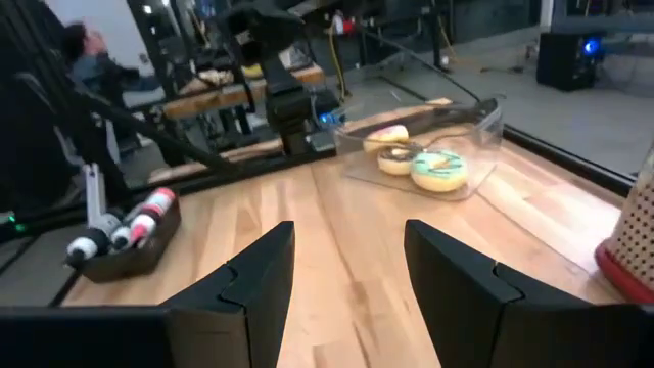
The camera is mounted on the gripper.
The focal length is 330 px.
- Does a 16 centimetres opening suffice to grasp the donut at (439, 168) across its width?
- yes
